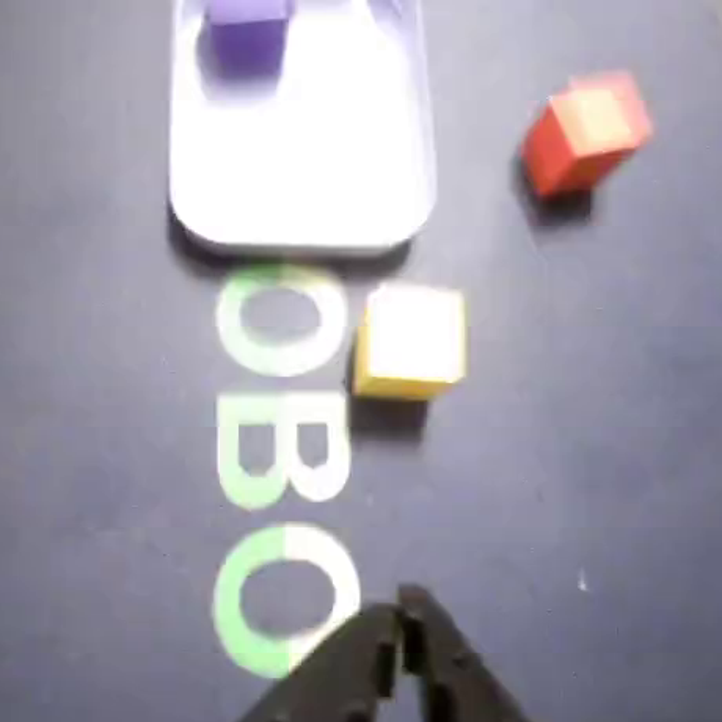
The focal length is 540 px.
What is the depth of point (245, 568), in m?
0.143
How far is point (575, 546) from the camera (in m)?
0.163
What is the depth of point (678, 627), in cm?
16.6
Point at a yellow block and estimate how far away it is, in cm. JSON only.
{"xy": [412, 333], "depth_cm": 13.9}
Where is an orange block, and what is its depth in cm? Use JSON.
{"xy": [589, 126], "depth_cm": 16.2}
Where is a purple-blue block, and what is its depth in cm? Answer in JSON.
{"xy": [248, 30], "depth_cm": 15.3}
